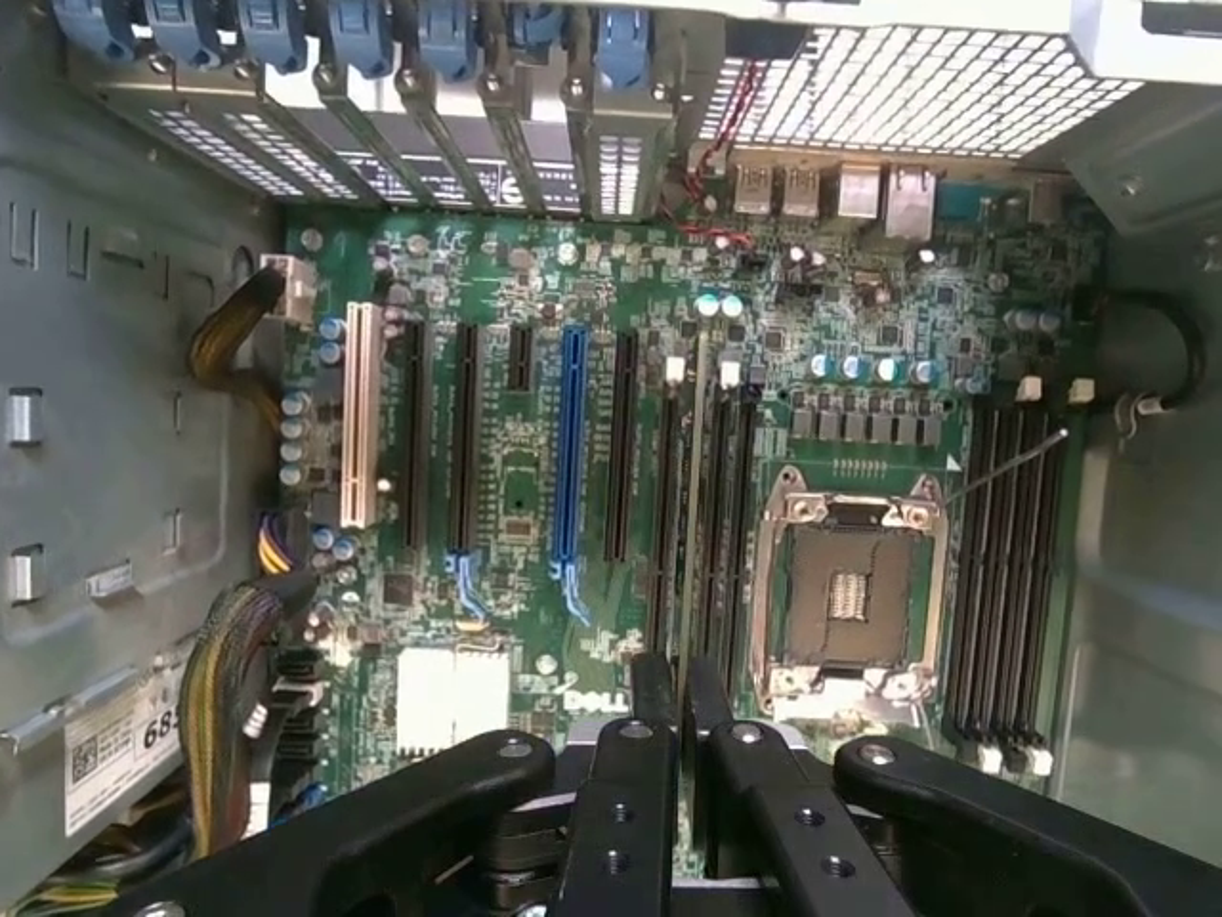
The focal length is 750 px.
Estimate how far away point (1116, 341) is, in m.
0.287
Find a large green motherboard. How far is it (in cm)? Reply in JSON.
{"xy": [518, 499], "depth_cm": 29.9}
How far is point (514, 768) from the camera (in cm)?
9.8
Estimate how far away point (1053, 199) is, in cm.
26.9
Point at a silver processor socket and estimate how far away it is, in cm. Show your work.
Location: (841, 591)
Edge pixels: (838, 713), (853, 494)
Span in pixels = sqrt((853 - 838)^2 + (713 - 494)^2) = 220 px
Actual span: about 8.9 cm
Distance from the camera = focal length * actual span / span in pixels = 750 * 8.9 / 220 = 30.3 cm
